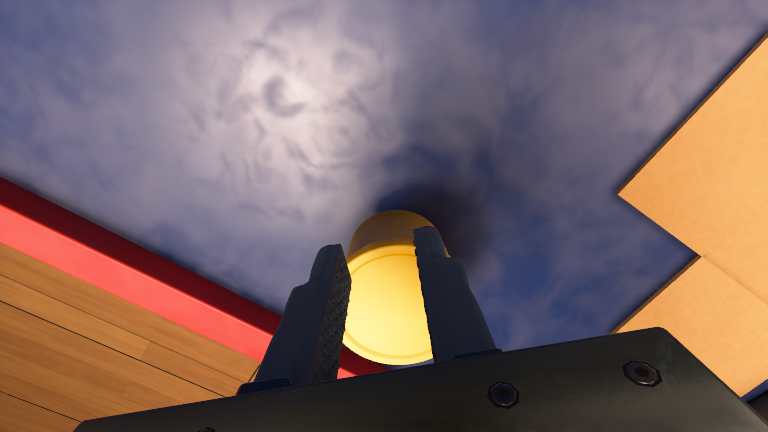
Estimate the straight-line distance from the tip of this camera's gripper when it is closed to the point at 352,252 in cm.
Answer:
6.6

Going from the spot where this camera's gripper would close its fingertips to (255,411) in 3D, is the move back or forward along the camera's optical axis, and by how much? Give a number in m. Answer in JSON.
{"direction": "back", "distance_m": 0.091}

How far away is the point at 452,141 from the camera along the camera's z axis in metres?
0.233

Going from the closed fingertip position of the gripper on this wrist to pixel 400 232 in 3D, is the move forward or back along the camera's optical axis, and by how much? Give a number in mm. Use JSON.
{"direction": "forward", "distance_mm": 59}

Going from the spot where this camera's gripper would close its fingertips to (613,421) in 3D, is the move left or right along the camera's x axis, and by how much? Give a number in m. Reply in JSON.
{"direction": "right", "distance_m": 0.032}

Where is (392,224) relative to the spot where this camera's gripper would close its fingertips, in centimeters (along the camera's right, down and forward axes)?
(0.7, -1.2, 7.2)

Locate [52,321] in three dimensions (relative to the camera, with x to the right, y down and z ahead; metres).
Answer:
(-1.240, 0.395, 1.293)

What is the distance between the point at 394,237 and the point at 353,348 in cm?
7.3

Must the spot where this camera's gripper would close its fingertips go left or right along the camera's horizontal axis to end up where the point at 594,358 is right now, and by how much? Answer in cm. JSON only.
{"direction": "right", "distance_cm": 3.5}

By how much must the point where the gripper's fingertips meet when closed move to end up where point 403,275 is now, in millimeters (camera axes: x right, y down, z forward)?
(12, 16, 42)

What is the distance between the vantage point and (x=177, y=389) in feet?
4.664

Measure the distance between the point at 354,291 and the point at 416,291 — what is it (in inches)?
1.39

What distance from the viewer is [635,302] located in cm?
28.2

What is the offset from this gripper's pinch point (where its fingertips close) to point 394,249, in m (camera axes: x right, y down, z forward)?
(0.007, 0.001, 0.033)

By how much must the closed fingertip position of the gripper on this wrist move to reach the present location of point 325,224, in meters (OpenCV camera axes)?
(-0.042, -0.011, 0.104)

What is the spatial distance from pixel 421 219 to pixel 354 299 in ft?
0.252

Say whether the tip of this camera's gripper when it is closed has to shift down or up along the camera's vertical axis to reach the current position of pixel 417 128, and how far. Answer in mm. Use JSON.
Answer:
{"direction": "up", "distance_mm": 75}

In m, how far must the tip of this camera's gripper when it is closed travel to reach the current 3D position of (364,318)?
0.069

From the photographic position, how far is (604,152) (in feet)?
0.772

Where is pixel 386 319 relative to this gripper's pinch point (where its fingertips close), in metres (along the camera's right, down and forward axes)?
(0.003, 0.044, 0.053)
